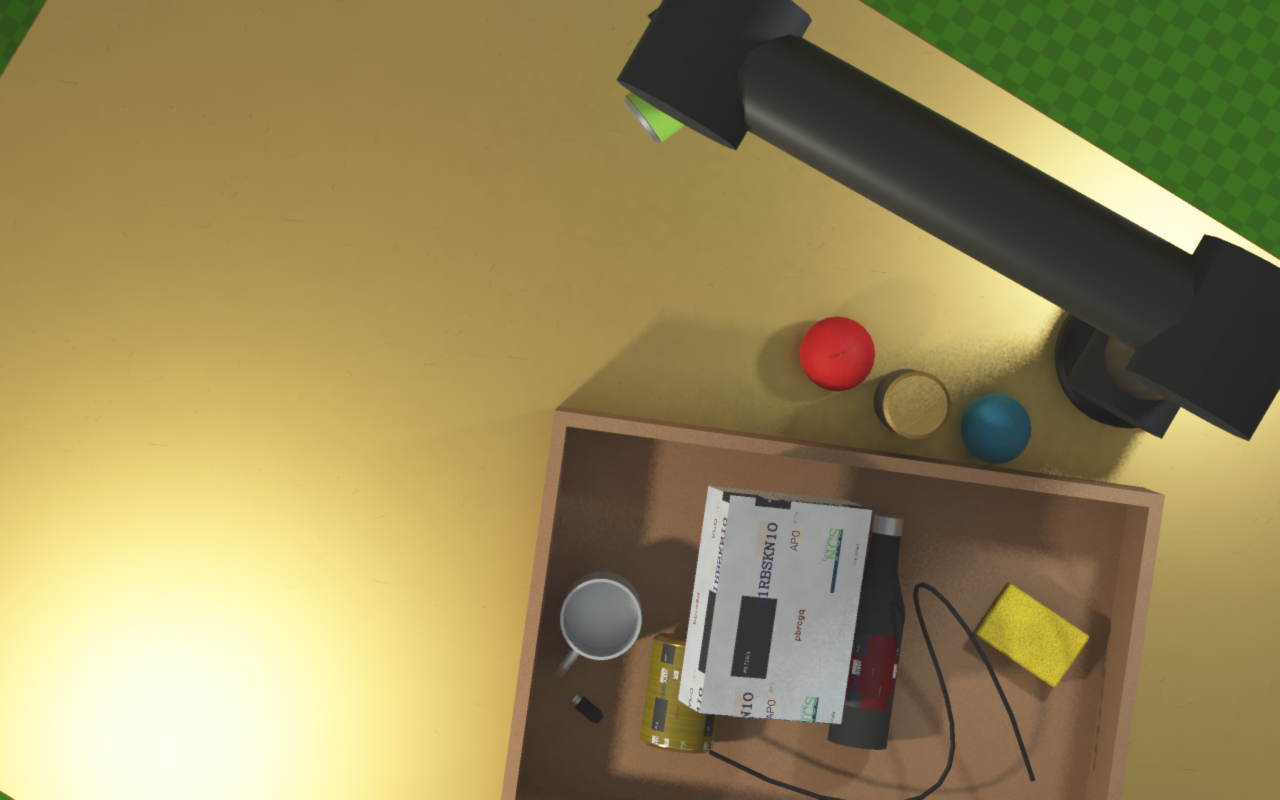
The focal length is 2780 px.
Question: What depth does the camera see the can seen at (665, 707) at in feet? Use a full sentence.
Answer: The camera is separated from the can seen at (665, 707) by 9.0 ft.

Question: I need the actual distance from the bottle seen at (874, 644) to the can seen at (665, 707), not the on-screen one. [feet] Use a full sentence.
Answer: The Euclidean distance from the bottle seen at (874, 644) to the can seen at (665, 707) measures 0.7 ft.

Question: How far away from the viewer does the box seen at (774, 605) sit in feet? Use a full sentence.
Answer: The camera's distance to the box seen at (774, 605) comes out to 8.7 ft.

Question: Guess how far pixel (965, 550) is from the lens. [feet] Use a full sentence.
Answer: Measured from the camera, pixel (965, 550) is 9.3 ft away.

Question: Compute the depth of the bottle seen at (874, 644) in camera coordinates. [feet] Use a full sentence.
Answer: The z-distance from the camera to the bottle seen at (874, 644) is 9.1 ft.

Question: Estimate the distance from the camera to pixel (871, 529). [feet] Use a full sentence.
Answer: The camera is separated from pixel (871, 529) by 9.3 ft.

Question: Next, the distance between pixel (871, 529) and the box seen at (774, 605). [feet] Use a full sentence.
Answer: The distance separating pixel (871, 529) and the box seen at (774, 605) is roughly 0.7 ft.

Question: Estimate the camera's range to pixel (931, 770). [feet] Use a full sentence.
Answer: Relative to the camera, pixel (931, 770) sits at a depth of 9.3 ft.

